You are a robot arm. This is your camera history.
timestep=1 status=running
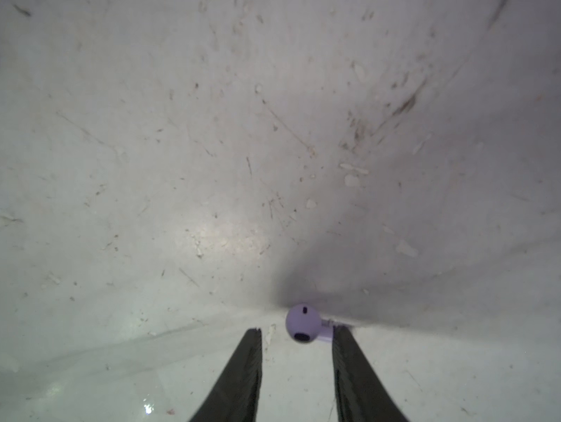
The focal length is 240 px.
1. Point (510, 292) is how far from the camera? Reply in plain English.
The camera is 9 cm from point (510, 292).
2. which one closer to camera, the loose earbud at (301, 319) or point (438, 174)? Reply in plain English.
Point (438, 174) is closer to the camera.
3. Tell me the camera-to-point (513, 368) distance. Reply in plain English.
About 10 cm.
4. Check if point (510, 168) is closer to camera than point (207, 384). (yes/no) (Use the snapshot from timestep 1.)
Yes.
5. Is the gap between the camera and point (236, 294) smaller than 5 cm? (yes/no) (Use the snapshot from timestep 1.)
No.
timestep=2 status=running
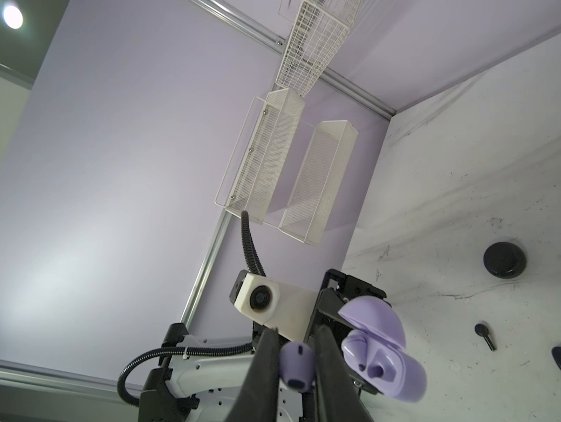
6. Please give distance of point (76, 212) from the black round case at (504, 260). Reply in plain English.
Roughly 91 cm.
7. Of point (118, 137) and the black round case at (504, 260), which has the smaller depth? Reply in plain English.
The black round case at (504, 260), it seems.
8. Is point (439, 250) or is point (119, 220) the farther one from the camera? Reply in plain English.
Point (119, 220) is the farther one.
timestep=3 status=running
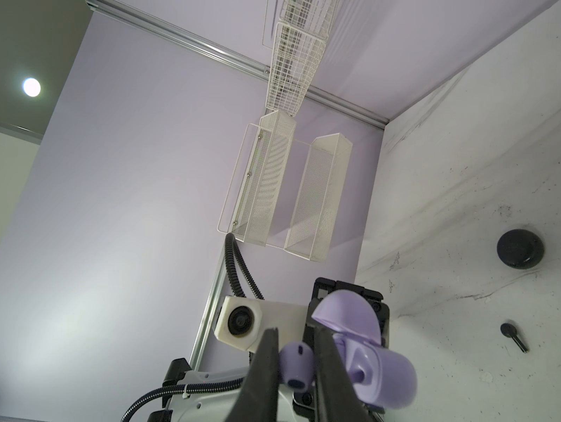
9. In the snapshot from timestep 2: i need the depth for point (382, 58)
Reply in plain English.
It's 61 cm away.
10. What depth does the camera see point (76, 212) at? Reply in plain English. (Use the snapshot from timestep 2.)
65 cm.
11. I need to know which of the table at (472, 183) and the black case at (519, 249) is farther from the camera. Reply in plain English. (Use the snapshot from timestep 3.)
The more distant is the table.
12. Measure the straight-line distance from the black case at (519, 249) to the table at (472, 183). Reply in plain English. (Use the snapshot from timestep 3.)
Roughly 15 cm in a straight line.
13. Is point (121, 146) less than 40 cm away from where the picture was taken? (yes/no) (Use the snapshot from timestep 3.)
No.
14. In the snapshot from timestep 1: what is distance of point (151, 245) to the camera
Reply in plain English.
Maybe 12 cm.
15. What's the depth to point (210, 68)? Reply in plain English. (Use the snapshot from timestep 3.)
It's 74 cm away.
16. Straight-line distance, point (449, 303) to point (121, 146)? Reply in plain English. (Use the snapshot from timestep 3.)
Looks like 86 cm.
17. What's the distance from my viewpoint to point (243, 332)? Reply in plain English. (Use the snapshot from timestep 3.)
I'd say 19 cm.
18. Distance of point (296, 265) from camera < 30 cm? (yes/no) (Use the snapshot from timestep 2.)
No.
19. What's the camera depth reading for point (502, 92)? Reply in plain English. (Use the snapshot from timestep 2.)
It's roughly 41 cm from the lens.
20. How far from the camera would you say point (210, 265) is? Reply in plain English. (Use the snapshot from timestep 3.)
70 cm from the camera.
